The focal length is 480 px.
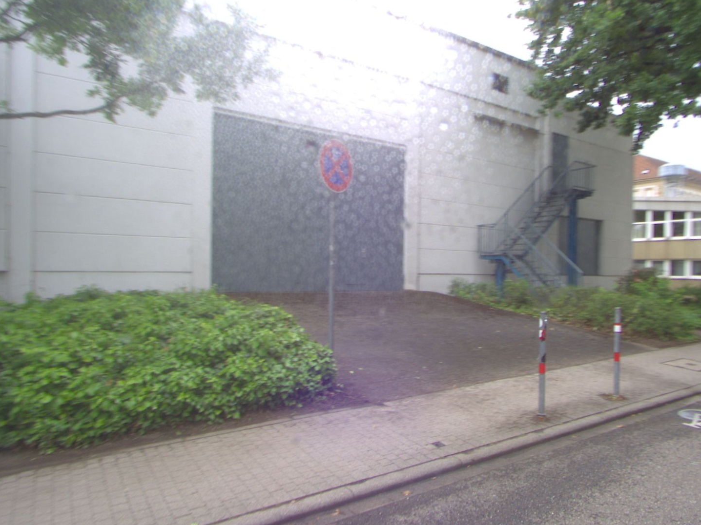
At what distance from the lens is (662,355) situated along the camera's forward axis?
8044 mm

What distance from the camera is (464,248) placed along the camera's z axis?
51.9 ft

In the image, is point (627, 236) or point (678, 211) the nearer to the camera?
point (627, 236)

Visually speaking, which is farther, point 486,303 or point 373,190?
point 373,190

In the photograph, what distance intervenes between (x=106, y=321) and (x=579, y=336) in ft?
27.0

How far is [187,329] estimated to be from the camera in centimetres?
533

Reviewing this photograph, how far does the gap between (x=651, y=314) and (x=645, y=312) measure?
0.39 metres

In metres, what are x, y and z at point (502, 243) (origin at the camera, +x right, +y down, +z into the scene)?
(5.32, -0.66, 16.54)

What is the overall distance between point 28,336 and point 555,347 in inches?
296

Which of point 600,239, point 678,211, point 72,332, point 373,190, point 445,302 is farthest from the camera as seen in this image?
point 678,211

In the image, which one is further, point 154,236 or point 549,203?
point 549,203

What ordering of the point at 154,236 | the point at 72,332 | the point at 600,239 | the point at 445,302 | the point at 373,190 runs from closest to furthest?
the point at 72,332 < the point at 154,236 < the point at 445,302 < the point at 373,190 < the point at 600,239

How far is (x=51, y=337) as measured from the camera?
447 centimetres

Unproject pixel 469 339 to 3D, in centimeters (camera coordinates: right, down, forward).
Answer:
(211, 130, 834)

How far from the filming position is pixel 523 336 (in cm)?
886

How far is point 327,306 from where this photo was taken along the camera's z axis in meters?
10.2

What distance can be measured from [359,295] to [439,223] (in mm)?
4497

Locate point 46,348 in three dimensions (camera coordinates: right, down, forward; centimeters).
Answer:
(-275, 75, 444)

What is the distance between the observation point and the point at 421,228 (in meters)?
14.8

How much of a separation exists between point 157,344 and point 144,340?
184mm

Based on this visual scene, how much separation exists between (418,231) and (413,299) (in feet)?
10.4

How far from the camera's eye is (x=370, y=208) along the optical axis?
45.5 ft

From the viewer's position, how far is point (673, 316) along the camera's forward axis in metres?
9.27
